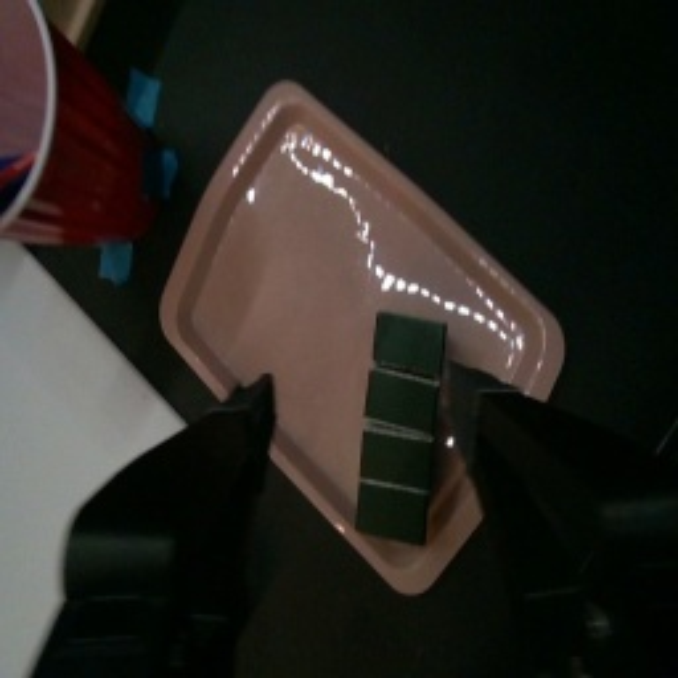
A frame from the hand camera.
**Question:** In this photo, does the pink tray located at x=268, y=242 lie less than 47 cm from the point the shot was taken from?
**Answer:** Yes.

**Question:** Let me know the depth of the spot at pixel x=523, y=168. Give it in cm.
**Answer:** Roughly 24.5 cm.

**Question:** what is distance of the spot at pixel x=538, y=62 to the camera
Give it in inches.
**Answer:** It's 9.6 in away.

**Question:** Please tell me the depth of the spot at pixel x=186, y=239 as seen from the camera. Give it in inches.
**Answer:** It's roughly 10.8 in from the lens.

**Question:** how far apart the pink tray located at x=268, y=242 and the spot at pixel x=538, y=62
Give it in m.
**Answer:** That's roughly 0.184 m.

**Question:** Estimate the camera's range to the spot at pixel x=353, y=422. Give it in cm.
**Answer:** It's roughly 25.9 cm from the lens.

